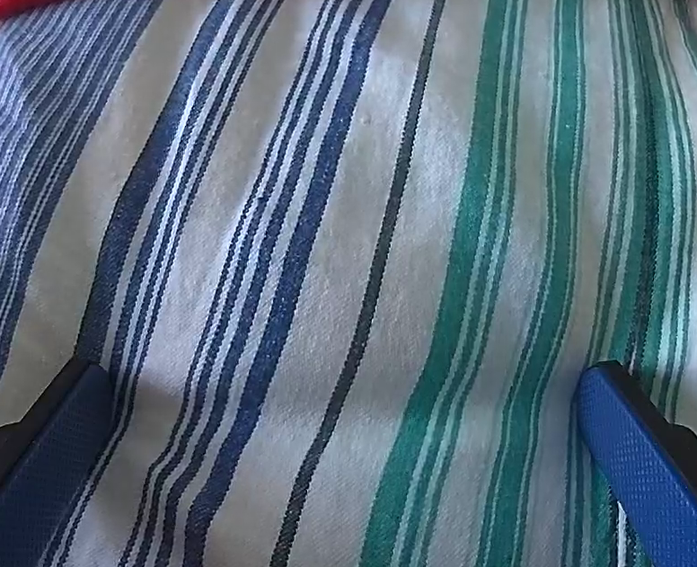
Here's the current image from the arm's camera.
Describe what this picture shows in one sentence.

Two blue and black gripper fingers are held over a white cloth with blue, green and dark grey stripes.

Give me the depth of the spot at pixel column 276, row 400. (in centimeters)

9.3

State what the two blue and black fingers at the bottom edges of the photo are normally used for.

Grasping and holding objects

Need the farther of the spot at pixel column 445, row 188 and the spot at pixel column 457, row 543 from the camera.

spot at pixel column 445, row 188

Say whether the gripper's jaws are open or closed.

Open

For the log: distance between the striped bedspread at column 260, row 241 and the spot at pixel column 471, row 314, in centimeters?

4.1

